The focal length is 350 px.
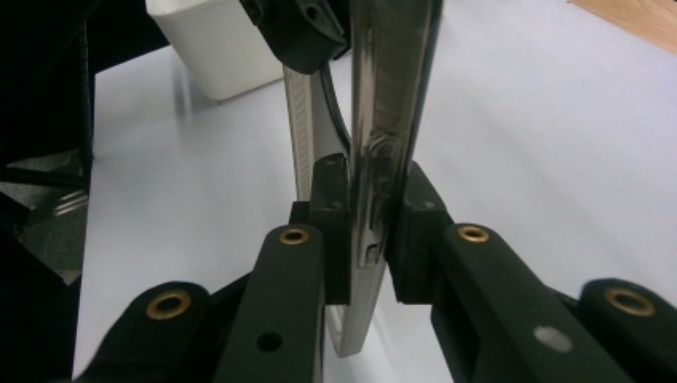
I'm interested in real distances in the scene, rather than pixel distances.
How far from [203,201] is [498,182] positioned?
224 mm

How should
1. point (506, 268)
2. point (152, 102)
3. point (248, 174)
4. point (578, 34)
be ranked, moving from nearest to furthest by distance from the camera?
point (506, 268) → point (248, 174) → point (578, 34) → point (152, 102)

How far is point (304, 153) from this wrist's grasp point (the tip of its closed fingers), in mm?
36

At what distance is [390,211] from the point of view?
3.32 inches

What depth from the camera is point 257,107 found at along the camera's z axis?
0.334 meters

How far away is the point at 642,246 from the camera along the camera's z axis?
0.659 feet

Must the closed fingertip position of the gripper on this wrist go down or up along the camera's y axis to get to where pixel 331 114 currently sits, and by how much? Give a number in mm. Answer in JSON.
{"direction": "up", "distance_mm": 31}

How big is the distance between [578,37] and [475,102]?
13.0 cm

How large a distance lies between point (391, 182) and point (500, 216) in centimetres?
17.7

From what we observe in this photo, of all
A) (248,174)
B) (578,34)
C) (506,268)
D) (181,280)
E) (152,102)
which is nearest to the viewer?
(506,268)

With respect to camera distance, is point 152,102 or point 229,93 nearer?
point 229,93

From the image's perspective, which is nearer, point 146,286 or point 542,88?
point 146,286

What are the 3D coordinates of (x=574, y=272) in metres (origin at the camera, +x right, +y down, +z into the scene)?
(0.136, 0.047, 0.199)

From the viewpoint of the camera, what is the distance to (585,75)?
0.945 ft

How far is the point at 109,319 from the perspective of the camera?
0.231 meters

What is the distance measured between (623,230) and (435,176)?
0.117 m

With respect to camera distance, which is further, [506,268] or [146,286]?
[146,286]

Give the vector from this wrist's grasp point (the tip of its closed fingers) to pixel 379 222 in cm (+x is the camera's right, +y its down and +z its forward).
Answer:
(0.1, 0.1, -2.6)

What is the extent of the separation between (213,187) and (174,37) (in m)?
0.125

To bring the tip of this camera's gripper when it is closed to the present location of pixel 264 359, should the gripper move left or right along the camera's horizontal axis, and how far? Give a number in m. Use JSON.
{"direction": "left", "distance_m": 0.019}

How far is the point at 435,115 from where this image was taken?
0.291 m

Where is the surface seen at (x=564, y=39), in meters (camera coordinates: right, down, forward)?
(0.211, -0.142, 0.320)

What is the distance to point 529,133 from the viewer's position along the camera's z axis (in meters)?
0.263

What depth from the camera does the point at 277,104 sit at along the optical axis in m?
0.332

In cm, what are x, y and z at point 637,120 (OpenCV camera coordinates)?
(22.0, -5.2, 25.3)

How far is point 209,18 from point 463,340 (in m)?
0.296

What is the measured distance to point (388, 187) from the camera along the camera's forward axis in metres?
0.079
